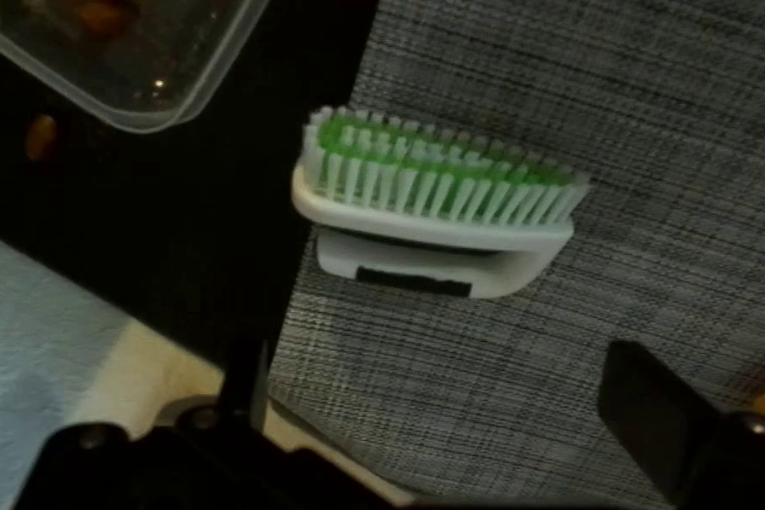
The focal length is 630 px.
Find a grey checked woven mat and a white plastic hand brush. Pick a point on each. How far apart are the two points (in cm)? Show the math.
Grey checked woven mat: pixel (685, 181), depth ≈ 23.7 cm
White plastic hand brush: pixel (437, 199), depth ≈ 21.6 cm
Offset across the image ≈ 9.8 cm
Depth offset = 23.7 - 21.6 = 2.1 cm
Straight-line distance = sqrt(offset across the image^2 + depth offset^2) = sqrt(9.8^2 + 2.1^2) = 10.0 cm
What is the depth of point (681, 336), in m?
0.275
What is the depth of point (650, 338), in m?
0.277
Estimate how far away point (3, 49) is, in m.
0.219
